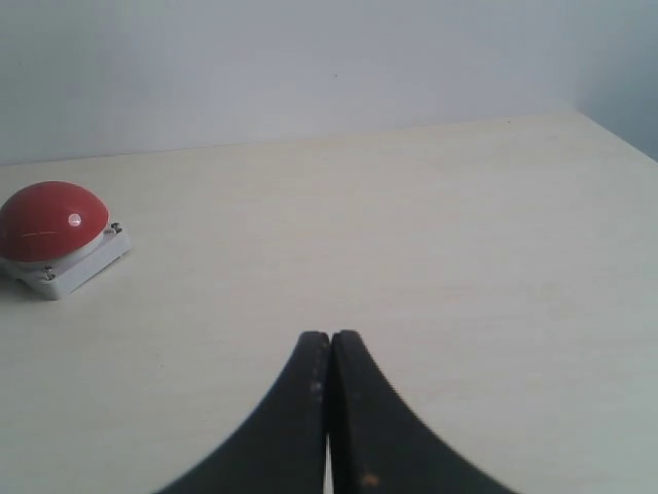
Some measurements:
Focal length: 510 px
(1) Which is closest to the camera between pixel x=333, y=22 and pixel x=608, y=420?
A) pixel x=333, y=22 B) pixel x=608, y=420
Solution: B
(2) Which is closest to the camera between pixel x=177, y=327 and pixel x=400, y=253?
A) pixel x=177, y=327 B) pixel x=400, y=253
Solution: A
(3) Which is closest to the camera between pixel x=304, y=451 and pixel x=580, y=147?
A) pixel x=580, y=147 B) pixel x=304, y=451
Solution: B
